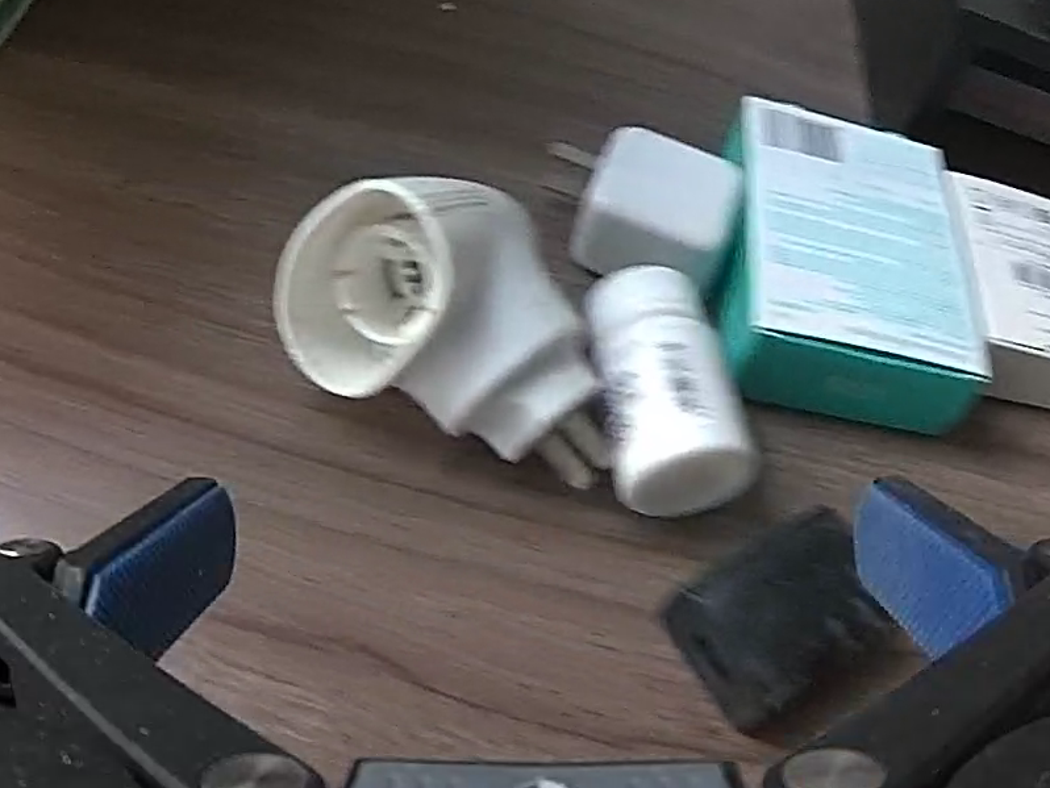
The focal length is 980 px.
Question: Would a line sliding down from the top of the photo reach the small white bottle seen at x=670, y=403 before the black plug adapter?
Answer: yes

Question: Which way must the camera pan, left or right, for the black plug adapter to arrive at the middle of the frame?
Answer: right

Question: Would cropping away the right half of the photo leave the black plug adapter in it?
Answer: no

